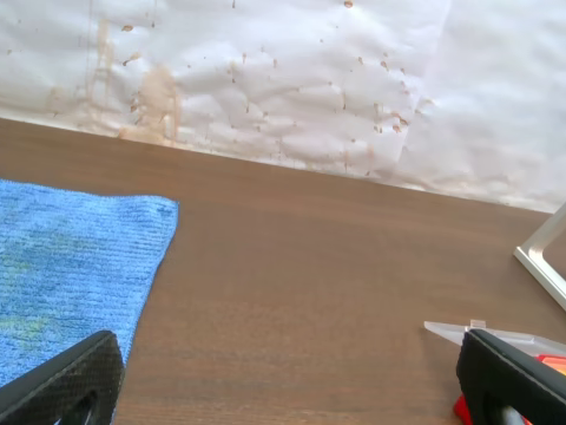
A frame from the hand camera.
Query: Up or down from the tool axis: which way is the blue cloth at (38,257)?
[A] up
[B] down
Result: B
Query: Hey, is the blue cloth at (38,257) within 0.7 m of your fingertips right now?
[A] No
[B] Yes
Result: B
